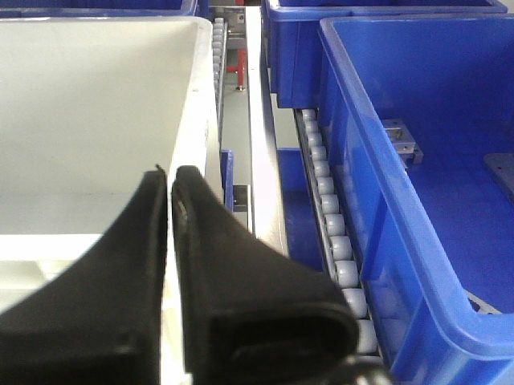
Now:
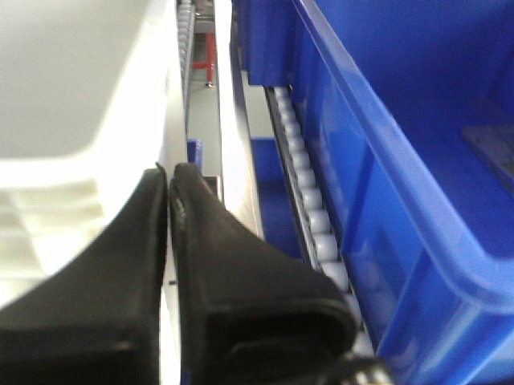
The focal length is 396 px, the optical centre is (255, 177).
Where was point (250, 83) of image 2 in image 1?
[279, 106]
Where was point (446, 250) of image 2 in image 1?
[440, 303]
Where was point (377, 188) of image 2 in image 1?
[390, 229]
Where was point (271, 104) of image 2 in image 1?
[299, 126]
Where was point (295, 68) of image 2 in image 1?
[322, 94]
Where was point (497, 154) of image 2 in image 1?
out of view
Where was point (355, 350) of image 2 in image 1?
hidden
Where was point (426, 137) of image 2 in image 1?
[450, 162]
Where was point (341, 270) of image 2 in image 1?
[360, 296]
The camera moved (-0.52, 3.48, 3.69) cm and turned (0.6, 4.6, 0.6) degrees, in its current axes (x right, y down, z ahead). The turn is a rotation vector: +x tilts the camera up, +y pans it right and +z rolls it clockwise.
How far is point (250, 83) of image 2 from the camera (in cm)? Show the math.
Match in image 1: (279, 106)
Lens distortion: small
Without the rotation = (279, 106) rotated by (-0.6, -4.6, -0.6) degrees = (246, 110)
Disparity in y = 110 - 83 = 27 px
Pixels from centre = 110 - 177 = -67 px
Depth = (focal length * move down - pixels from centre * move ahead) / disparity = (396 * 3.48 - (-67) * 3.69) / 27 = (1378.08 - (-247.23)) / 27 = 1625.31 / 27 = 60.2 cm
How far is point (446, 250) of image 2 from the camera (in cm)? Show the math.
Match in image 1: (440, 303)
Lens distortion: small
Without the rotation = (440, 303) rotated by (-0.6, -4.6, -0.6) degrees = (404, 302)
Disparity in y = 302 - 250 = 52 px
Pixels from centre = 302 - 177 = 125 px
Depth = (focal length * move down - pixels from centre * move ahead) / disparity = (396 * 3.48 - 125 * 3.69) / 52 = (1378.08 - 461.25) / 52 = 916.83 / 52 = 17.6 cm
